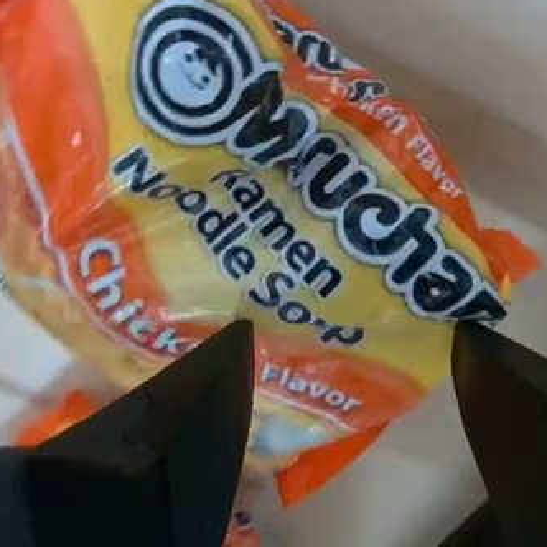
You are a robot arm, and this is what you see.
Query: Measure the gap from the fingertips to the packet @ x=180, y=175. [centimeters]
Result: approx. 4.8 cm
